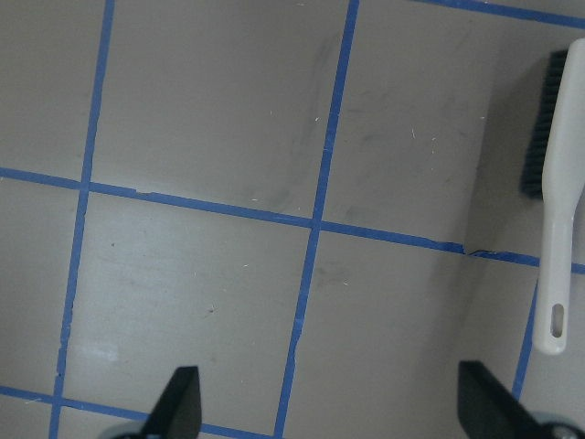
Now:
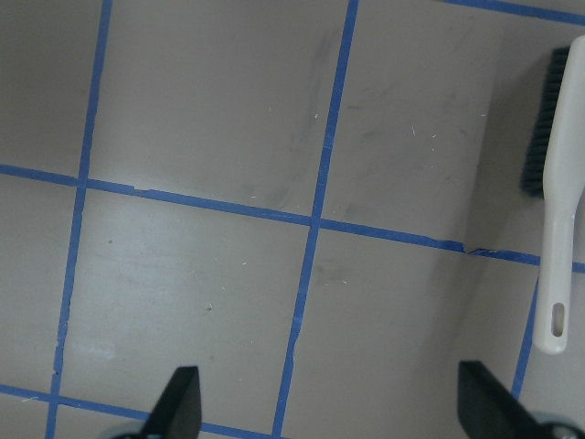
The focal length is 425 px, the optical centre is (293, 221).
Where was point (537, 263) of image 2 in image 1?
[537, 265]
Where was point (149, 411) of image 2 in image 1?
[149, 411]
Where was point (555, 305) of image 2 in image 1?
[554, 306]
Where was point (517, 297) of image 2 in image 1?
[517, 298]
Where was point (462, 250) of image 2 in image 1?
[461, 251]
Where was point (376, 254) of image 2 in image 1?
[376, 256]
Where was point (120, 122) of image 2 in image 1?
[122, 125]
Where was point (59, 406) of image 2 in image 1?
[62, 408]
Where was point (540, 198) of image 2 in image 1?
[539, 199]
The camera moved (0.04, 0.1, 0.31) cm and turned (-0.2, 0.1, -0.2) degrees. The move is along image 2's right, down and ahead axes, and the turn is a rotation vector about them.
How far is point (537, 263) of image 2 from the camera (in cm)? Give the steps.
Match in image 1: (537, 265)
Lens distortion: small
Without the rotation = (537, 265) rotated by (0.2, -0.1, 0.2) degrees = (536, 264)
Disparity in x = 536 - 537 = -1 px, too small to triangulate
Depth by eye: about 43.0 cm
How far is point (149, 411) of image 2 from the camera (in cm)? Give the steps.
Match in image 1: (149, 411)
Lens distortion: small
Without the rotation = (149, 411) rotated by (0.2, -0.1, 0.2) degrees = (148, 409)
Disparity in y = 409 - 411 = -2 px, too small to triangulate
Depth by eye: about 45.7 cm
